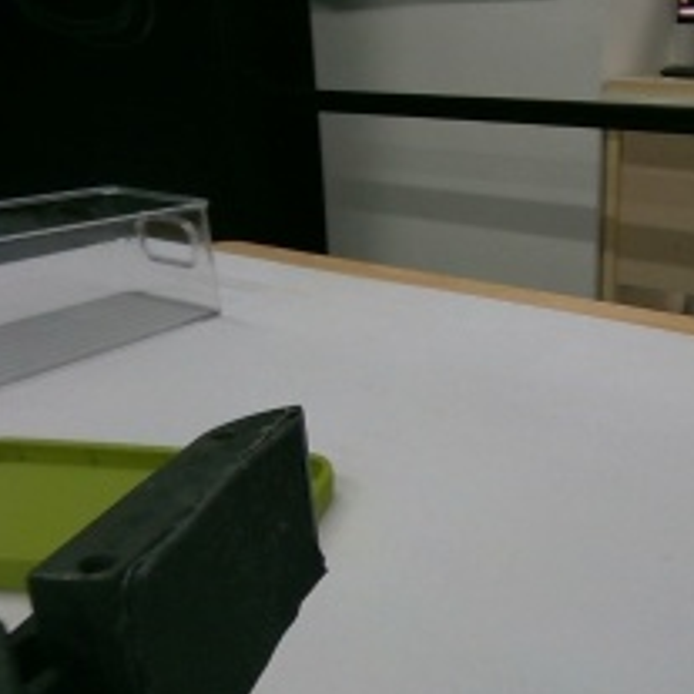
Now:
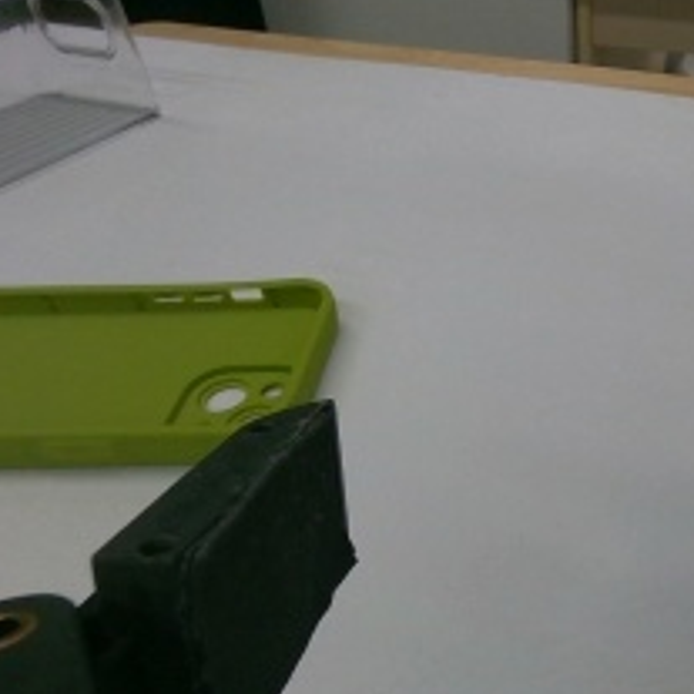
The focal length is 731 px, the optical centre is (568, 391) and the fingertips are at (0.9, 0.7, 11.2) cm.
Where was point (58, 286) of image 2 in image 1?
[102, 443]
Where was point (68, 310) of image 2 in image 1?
[106, 463]
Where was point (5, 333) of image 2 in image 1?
[49, 478]
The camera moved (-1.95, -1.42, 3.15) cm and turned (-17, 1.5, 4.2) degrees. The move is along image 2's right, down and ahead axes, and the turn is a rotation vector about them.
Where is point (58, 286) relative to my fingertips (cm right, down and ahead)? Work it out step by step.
Match in image 1: (102, 443)
Lens distortion: small, but the parallax is too slight for a reliable depth
Depth ≈ 25.5 cm
Right of the camera ≈ -18.0 cm
Down from the camera ≈ -3.7 cm
From the fingertips = (right, down, depth) - fingertips = (-18.0, -3.7, 25.5) - (0.9, 0.7, 11.2) = (-18.9, -4.4, 14.3) cm
Between the fingers? no
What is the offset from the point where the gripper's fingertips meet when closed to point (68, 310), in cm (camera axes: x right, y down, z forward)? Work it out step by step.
Match in image 1: (106, 463)
Lens distortion: small, but the parallax is too slight for a reliable depth
Depth ≈ 25.5 cm
Right of the camera ≈ -17.6 cm
Down from the camera ≈ -2.9 cm
From the fingertips = (right, down, depth) - fingertips = (-17.6, -2.9, 25.5) - (0.9, 0.7, 11.2) = (-18.5, -3.6, 14.3) cm
Between the fingers? no
